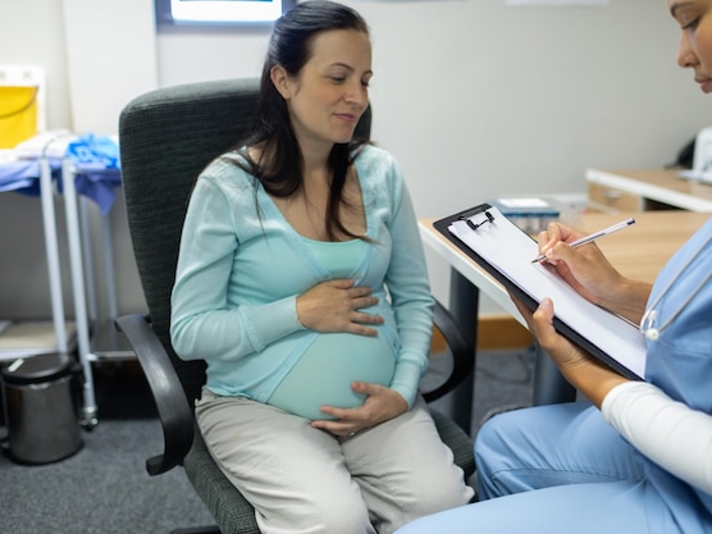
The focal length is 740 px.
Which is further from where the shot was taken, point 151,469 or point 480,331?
point 480,331

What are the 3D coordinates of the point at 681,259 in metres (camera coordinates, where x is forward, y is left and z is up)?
(0.88, -0.39, 0.01)

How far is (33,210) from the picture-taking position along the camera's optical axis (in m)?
2.44

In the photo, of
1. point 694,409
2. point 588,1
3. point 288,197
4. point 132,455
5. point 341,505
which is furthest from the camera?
point 588,1

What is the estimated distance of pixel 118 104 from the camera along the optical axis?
2310 millimetres

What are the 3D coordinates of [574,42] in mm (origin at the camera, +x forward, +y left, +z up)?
(2577, -757, 777)

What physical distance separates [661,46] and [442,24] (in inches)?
32.0

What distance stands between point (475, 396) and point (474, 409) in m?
0.09

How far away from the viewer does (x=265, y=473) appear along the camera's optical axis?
3.64 ft

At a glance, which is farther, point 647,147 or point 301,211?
point 647,147

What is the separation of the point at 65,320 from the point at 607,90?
2044 millimetres

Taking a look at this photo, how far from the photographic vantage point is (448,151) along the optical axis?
8.55 ft

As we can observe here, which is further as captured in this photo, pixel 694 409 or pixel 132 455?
pixel 132 455

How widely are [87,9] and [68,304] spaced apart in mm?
964

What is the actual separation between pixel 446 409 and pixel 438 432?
0.45 m

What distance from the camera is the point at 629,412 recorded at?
32.1 inches

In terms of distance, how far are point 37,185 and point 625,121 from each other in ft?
6.51

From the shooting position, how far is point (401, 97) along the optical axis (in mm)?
2515

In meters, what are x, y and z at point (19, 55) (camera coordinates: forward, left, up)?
(2.32, 1.04, 0.66)

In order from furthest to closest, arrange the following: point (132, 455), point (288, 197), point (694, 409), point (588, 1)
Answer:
point (588, 1)
point (132, 455)
point (288, 197)
point (694, 409)

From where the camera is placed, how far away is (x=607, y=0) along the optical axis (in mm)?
2545

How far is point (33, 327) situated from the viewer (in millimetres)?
2390

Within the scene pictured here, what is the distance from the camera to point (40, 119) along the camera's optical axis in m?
2.29
